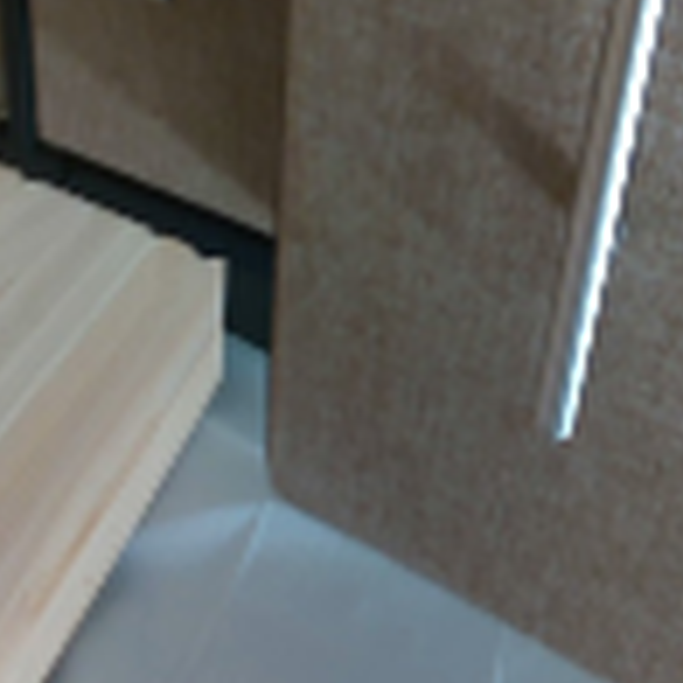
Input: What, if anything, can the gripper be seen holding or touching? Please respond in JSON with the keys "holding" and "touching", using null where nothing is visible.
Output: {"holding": null, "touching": null}
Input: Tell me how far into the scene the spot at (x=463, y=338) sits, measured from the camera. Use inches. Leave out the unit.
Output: 10.5
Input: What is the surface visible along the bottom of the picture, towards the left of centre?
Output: A grey tiled floor
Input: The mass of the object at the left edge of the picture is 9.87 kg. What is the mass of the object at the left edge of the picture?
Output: Its mass is 9.87 kg.
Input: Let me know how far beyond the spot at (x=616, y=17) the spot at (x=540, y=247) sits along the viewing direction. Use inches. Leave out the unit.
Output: 2.2
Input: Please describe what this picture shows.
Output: The picture shows a brown, fabric-textured panel bearing a shiny metallic bar, with a pale wooden object and a dark frame to its left.
